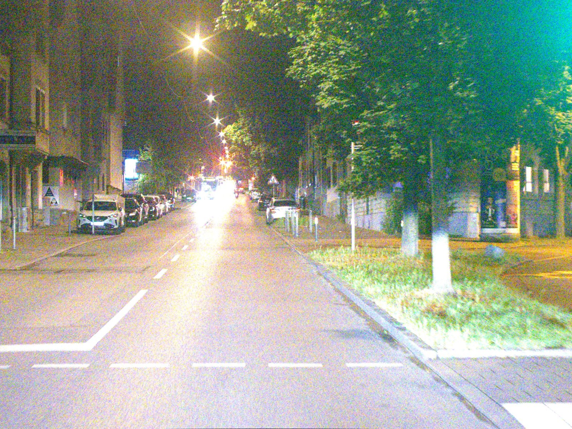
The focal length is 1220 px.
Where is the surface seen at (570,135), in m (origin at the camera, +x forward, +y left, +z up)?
(47.94, -11.09, 3.05)

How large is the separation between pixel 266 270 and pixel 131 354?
555 inches

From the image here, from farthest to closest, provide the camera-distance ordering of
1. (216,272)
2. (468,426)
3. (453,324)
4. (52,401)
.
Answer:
(216,272) → (453,324) → (52,401) → (468,426)

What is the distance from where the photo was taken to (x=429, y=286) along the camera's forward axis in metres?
18.7

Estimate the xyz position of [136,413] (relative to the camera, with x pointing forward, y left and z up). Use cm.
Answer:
(861, 106, -139)

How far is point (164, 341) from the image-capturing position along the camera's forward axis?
1281 centimetres

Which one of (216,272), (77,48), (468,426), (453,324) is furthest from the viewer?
(77,48)

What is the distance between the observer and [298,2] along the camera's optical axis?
17.9 m

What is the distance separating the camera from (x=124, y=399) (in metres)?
9.17

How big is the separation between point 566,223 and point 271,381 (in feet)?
130

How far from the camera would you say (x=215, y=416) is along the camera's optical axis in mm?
8419

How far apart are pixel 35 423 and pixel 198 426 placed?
1.15m

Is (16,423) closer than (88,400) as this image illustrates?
Yes

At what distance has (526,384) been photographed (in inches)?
379

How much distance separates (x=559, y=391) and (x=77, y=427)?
3589 millimetres

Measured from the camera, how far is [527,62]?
1676cm

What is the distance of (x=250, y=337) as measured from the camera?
525 inches

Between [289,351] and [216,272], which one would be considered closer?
[289,351]

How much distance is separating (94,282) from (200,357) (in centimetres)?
1038

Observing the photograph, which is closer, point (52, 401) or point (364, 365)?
point (52, 401)

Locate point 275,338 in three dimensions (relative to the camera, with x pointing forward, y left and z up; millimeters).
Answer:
(13157, 117, -1316)

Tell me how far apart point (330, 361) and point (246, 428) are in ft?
11.3

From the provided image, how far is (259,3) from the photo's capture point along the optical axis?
18178 mm
